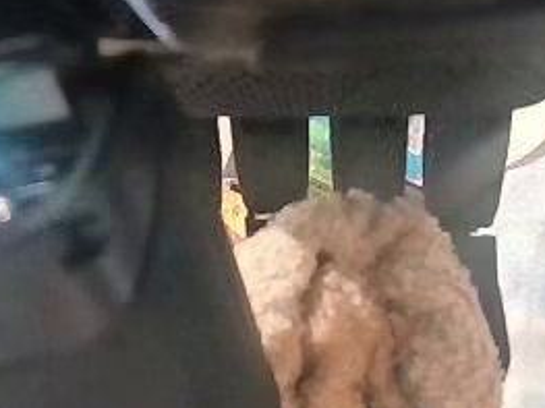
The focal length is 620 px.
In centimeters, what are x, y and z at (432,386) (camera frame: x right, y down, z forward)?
(2.1, 2.3, 7.6)

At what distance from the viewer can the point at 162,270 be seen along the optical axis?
59mm

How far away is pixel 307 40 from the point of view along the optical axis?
0.059 m

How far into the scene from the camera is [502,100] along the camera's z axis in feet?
0.222

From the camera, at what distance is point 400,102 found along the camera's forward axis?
0.069m

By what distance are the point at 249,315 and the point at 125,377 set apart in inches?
0.65

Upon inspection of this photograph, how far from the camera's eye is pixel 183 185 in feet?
0.201

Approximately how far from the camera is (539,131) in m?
0.421

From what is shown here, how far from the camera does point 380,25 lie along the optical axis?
5.7cm

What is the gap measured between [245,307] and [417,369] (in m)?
0.025

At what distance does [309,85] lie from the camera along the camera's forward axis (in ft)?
0.215

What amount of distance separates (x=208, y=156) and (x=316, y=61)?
15mm

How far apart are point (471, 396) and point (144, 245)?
4.6cm

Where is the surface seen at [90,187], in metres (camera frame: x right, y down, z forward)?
(-0.015, -0.001, 0.054)

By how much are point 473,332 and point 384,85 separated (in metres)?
0.034

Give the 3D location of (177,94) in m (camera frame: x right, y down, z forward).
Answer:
(-0.009, -0.011, 0.065)

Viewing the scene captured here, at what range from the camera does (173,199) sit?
60mm
